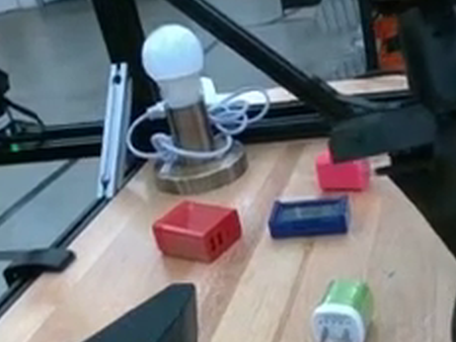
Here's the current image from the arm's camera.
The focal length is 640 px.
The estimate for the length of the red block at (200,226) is 6.8 cm.
